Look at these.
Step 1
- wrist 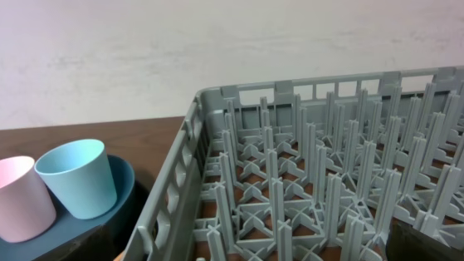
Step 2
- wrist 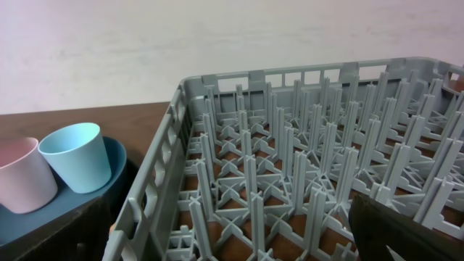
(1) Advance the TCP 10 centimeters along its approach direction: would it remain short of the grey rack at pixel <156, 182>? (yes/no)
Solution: Yes
